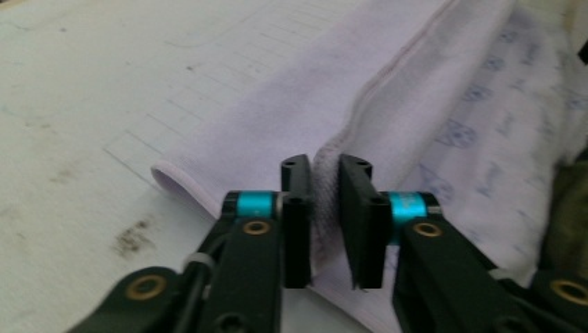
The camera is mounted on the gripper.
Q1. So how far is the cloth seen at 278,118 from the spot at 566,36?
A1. They're about 29.4 cm apart.

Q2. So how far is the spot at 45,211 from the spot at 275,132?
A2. They're about 14.5 cm apart.

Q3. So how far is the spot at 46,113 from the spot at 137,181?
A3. They're about 10.9 cm apart.

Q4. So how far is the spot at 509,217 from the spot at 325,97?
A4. They're about 13.8 cm apart.

